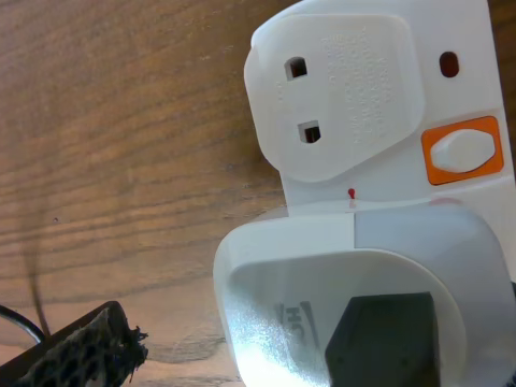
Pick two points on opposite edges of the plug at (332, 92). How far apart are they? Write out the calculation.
True size ≈ 4.8 cm
Opposite edges: (251, 109), (419, 75)
Size in pixels = √((419 − 251)² + (109 − 75)²) = 171 px
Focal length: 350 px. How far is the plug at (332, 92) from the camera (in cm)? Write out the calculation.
Depth = focal length × true size / size in pixels = 350 × 4.8 / 171 = 9.8 cm
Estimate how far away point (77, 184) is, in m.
0.170
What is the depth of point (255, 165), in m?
0.143
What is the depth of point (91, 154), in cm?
16.5
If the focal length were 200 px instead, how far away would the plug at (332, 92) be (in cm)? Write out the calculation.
Depth = focal length × true size / size in pixels = 200 × 4.8 / 171 = 5.6 cm
